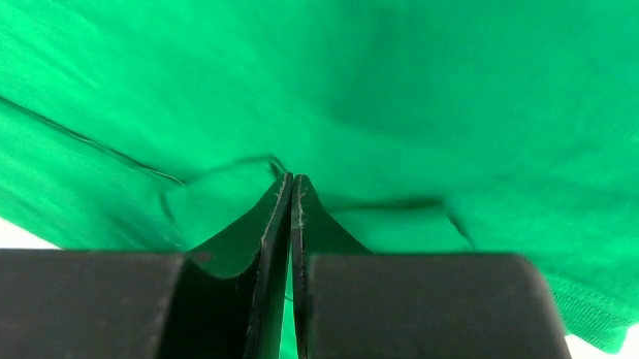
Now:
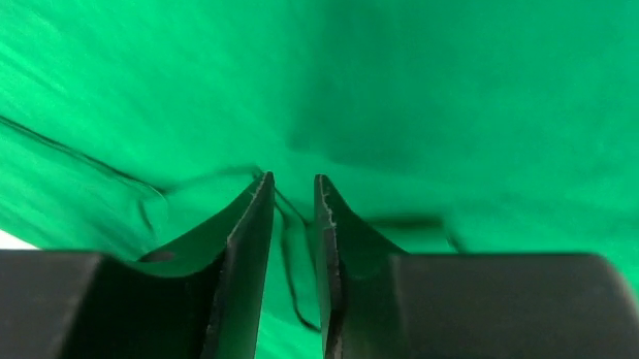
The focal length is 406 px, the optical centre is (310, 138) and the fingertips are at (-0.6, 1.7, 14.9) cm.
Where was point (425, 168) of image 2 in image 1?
[427, 150]
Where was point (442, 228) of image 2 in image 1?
[443, 208]
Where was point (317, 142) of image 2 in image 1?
[331, 129]
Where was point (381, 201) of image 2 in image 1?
[389, 182]
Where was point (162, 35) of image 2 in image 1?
[194, 33]
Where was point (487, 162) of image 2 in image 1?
[482, 143]
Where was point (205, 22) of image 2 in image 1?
[234, 20]
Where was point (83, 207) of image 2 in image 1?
[102, 200]
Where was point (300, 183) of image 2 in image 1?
[315, 170]
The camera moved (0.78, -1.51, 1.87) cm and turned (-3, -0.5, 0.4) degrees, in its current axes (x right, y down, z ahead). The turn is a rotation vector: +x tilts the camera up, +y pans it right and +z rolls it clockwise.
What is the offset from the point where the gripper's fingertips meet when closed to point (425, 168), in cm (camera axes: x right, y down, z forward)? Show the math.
Match in image 1: (427, 150)
Lens distortion: small
Corrected for the turn = (427, 150) rotated by (3, 0.5, -0.4) degrees = (431, 128)
Shift in y = 128 - 168 = -40 px
Pixels from centre = 128 - 138 = -10 px
Depth = (focal length × move down - pixels from centre × move ahead) / shift = (406 × (-1.51) - (-10) × 1.87) / (-40) = (-613.06 - (-18.7)) / (-40) = -594.36 / (-40) = 14.9 cm
Right of the camera = (x - centre x) × depth / focal length = (425 - 310) × 14.9 / 406 = 4.2 cm
Down from the camera = (y - centre y) × depth / focal length = (168 - 138) × 14.9 / 406 = 1.1 cm
Offset = (right, down, depth) - fingertips = (4.2, 1.1, 14.9) - (-0.6, 1.7, 14.9) = (4.8, -0.6, 0.0) cm
Between the fingers? maybe
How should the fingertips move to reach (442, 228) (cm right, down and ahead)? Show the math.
Match in image 1: (443, 208)
Lens distortion: small
Corrected for the turn = (443, 208) rotated by (3, 0.5, -0.4) degrees = (446, 186)
Shift in y = 186 - 228 = -42 px
Pixels from centre = 186 - 138 = 48 px
Depth = (focal length × move down - pixels from centre × move ahead) / shift = (406 × (-1.51) - 48 × 1.87) / (-42) = (-613.06 - 89.76) / (-42) = -702.82 / (-42) = 16.7 cm
Right of the camera = (x - centre x) × depth / focal length = (442 - 310) × 16.7 / 406 = 5.4 cm
Down from the camera = (y - centre y) × depth / focal length = (228 - 138) × 16.7 / 406 = 3.7 cm
Offset = (right, down, depth) - fingertips = (5.4, 3.7, 16.7) - (-0.6, 1.7, 14.9) = (6.0, 2.0, 1.8) cm
Between the fingers? no
